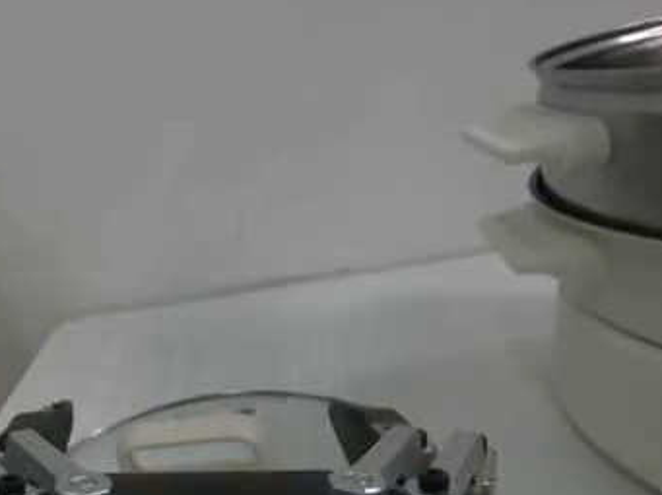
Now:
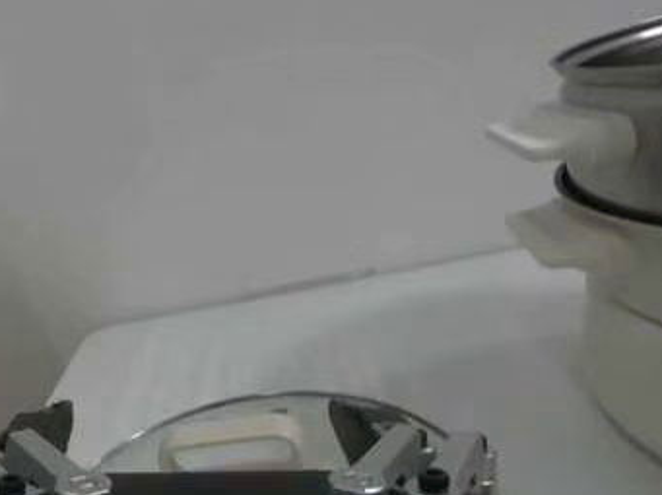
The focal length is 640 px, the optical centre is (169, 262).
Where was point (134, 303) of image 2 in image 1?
[106, 296]
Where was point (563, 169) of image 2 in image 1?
[538, 173]
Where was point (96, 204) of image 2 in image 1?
[68, 194]
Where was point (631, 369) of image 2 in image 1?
[599, 378]
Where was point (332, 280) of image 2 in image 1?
[306, 278]
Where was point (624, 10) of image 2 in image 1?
[604, 16]
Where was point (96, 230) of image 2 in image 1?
[68, 220]
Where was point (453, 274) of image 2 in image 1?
[426, 276]
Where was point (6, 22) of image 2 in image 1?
out of view
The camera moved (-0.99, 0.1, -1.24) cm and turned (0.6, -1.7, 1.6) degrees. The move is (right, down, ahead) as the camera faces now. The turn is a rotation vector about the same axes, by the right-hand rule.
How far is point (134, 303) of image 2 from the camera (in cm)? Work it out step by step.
Same point in image 1: (106, 296)
Lens distortion: small
Without the rotation = (106, 296) rotated by (-0.6, 1.7, -1.6) degrees = (126, 304)
Parallax in x = 126 - 134 = -8 px, too small to triangulate
Estimated depth ≈ 76.8 cm
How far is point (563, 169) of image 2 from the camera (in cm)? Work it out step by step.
Same point in image 1: (538, 173)
Lens distortion: small
Without the rotation = (538, 173) rotated by (-0.6, 1.7, -1.6) degrees = (561, 168)
Parallax in x = 561 - 563 = -2 px, too small to triangulate
Estimated depth ≈ 38.1 cm
